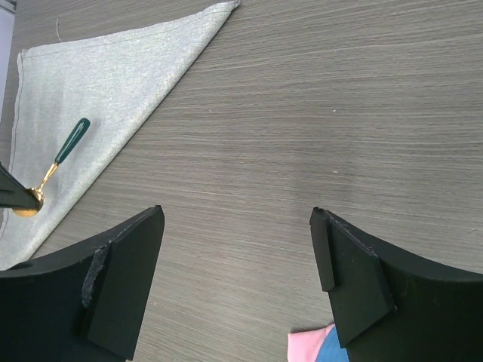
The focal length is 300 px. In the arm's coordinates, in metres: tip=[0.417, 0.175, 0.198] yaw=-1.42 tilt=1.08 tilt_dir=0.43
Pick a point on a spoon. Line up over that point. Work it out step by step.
Spoon: at (72, 142)
Where the gripper would land: (317, 219)
Gap right in the image ~ -0.369 m
Gap up in the image ~ 0.116 m
Image right, in the arm's axes = (cos(yaw), sin(yaw)) = (cos(-1.42), sin(-1.42)) = (0.150, -0.989)
Image up, in the arm's axes = (-sin(yaw), cos(yaw)) = (0.989, 0.150)
Move = gap right * image right + gap up * image up = -0.369 * (0.150, -0.989) + 0.116 * (0.989, 0.150) = (0.059, 0.382) m
Target = tip + move = (0.417, 0.175) + (0.059, 0.382) = (0.476, 0.557) m
Distance to move = sqrt(0.059**2 + 0.382**2) = 0.387 m
Lined up to begin with (within 0.02 m)? 0.387 >= 0.02, so no
